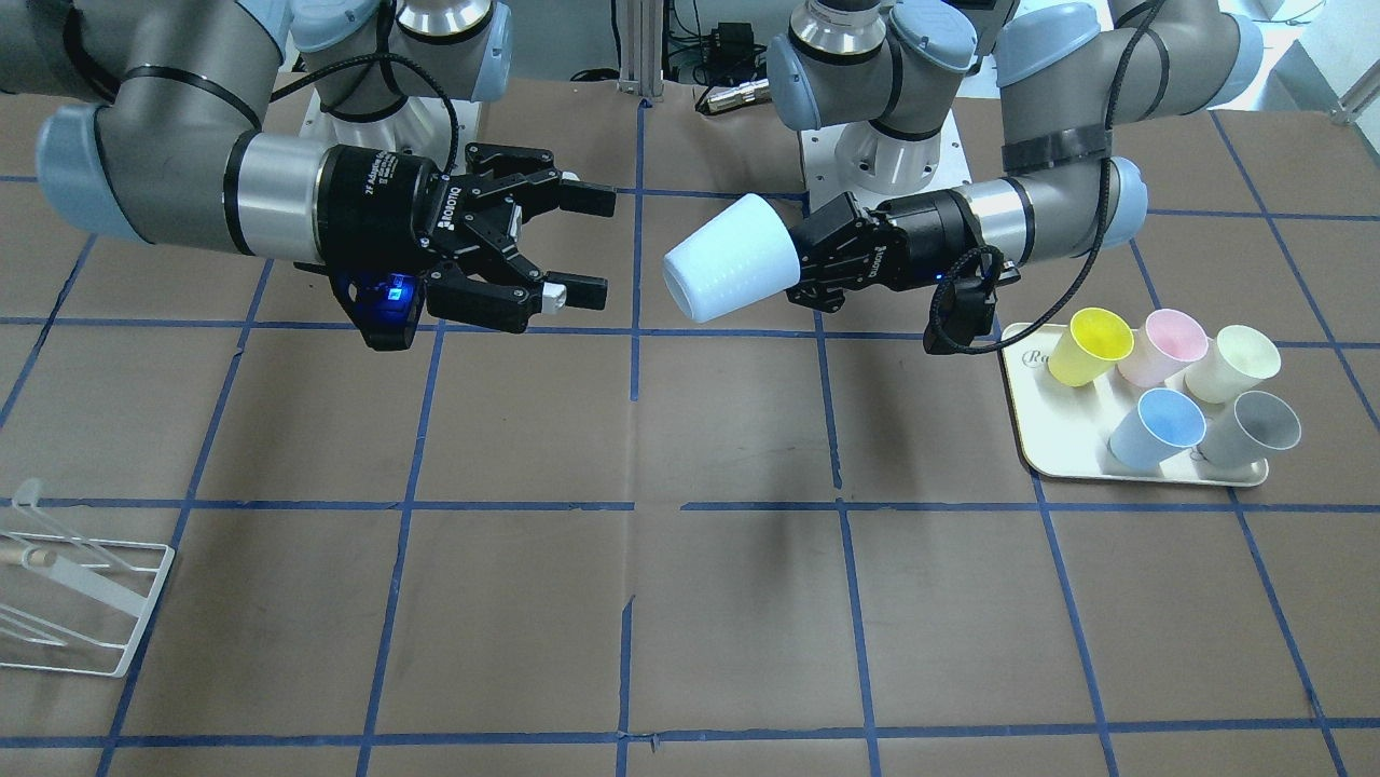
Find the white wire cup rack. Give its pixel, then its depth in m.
(80, 605), 0.766 m
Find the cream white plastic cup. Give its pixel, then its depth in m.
(1241, 357), 0.939 m
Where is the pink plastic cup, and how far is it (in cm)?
(1169, 340), 94.3 cm
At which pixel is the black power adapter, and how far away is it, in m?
(729, 51), 2.264 m
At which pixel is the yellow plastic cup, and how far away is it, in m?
(1087, 350), 0.899 m
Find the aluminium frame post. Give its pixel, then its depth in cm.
(640, 22), 109.2 cm
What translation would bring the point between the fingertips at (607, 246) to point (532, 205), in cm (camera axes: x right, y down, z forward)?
-5.3, -3.1, 1.5
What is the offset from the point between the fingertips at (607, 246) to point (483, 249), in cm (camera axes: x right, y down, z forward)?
-7.2, 0.9, -3.7
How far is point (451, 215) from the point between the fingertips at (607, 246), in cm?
10.0
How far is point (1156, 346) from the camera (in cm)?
91.1
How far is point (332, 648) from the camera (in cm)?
76.0
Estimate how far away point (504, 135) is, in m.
1.141
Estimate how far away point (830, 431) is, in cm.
91.0
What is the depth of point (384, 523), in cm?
83.0
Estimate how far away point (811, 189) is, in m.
1.091
